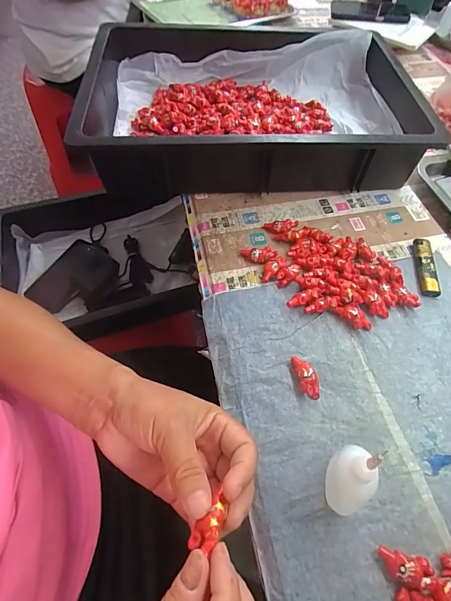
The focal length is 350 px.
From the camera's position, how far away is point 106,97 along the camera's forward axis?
516mm

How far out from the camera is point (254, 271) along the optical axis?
0.407 m

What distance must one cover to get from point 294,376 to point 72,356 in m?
0.199

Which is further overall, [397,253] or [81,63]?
[81,63]

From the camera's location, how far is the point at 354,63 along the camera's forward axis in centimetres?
56.9

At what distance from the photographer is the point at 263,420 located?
0.321 meters

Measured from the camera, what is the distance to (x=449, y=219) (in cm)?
43.9

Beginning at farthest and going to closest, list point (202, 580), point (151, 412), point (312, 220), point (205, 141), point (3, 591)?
point (312, 220), point (205, 141), point (3, 591), point (151, 412), point (202, 580)

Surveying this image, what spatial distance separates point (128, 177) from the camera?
46.6cm

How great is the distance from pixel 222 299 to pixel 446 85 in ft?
1.578

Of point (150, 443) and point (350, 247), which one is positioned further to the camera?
point (350, 247)

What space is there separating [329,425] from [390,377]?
81mm

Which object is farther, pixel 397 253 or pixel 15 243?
pixel 15 243

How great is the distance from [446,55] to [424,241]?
576 mm

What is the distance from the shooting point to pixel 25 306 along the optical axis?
366 mm

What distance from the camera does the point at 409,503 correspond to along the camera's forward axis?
0.930ft

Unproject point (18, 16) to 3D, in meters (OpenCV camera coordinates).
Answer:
(-0.591, -0.819, 1.022)

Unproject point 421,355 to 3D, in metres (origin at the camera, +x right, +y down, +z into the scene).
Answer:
(0.203, 0.056, 0.350)

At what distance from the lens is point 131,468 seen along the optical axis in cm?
27.8

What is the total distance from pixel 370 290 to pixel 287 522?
0.237 m

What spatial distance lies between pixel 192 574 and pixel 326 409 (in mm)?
172

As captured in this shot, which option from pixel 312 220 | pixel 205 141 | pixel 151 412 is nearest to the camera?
pixel 151 412

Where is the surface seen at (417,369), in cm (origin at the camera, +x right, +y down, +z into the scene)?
(19.3, 6.9, 34.2)
